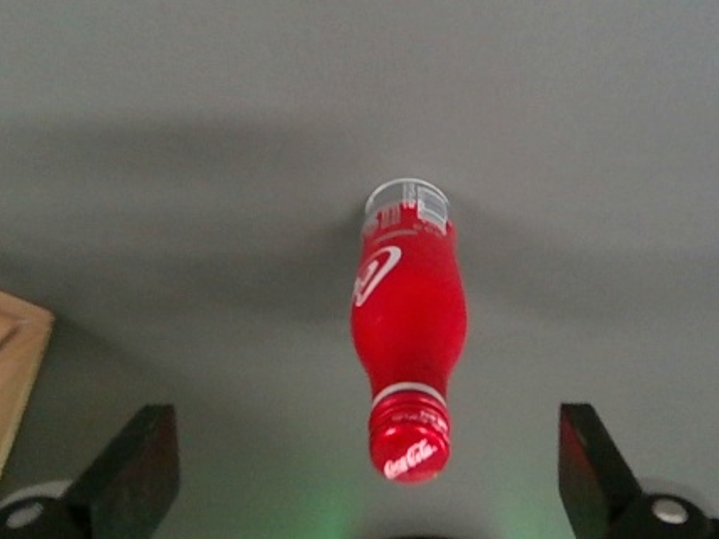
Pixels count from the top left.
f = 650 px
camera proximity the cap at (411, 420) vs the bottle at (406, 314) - The cap
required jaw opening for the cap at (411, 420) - 1 inch
